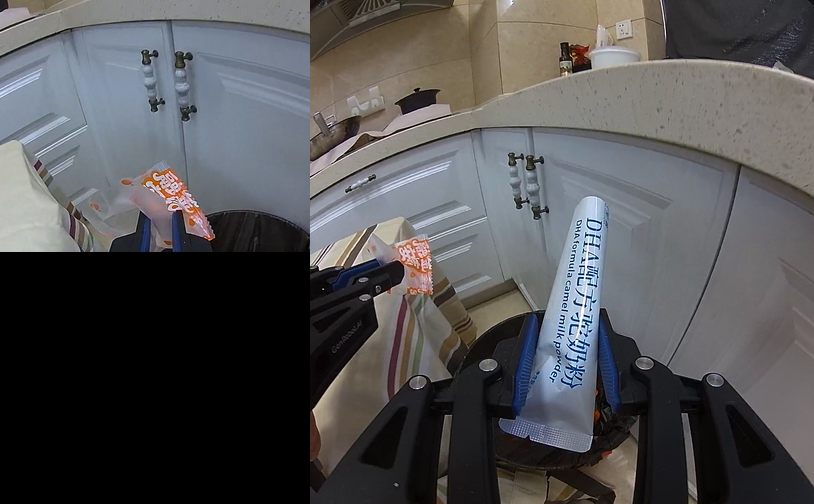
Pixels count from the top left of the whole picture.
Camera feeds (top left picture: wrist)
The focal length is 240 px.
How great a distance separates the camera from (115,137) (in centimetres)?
73.6

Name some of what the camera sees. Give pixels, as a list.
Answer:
- orange-and-clear snack wrapper [169,197]

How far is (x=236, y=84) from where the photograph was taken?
0.319m

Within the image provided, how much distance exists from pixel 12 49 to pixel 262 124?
595mm

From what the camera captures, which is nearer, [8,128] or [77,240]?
[77,240]

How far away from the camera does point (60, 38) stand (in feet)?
2.047

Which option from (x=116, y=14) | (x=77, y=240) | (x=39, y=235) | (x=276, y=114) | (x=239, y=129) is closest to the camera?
(x=39, y=235)

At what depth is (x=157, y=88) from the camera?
44.9 cm

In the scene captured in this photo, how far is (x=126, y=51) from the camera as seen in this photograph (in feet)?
1.571

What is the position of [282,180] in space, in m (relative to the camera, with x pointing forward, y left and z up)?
(0.318, -0.191, -0.076)

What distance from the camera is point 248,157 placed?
35.6 centimetres

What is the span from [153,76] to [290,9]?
267mm

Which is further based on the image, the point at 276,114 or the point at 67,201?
the point at 67,201

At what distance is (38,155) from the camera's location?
2.277 ft

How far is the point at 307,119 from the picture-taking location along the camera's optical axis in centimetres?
25.2

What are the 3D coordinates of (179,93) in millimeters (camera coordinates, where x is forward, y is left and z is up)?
(372, -37, 51)

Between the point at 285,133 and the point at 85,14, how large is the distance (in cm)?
46.7

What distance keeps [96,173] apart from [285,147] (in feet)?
2.355
